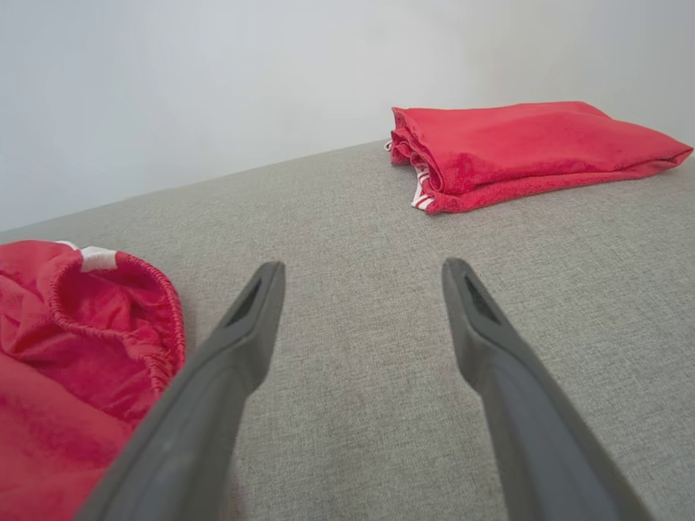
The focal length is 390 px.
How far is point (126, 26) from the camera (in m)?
0.514
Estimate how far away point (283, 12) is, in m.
0.536
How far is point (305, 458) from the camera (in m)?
0.171
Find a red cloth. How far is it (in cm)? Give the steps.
Pixel: (493, 155)
Edges: (391, 161), (692, 150)
Size in pixels = √((692 - 391)² + (161 - 150)²) = 301 px
Actual size ≈ 24.4 cm
Distance = focal length · actual size / size in pixels = 390 · 24.4 / 301 = 31.6 cm
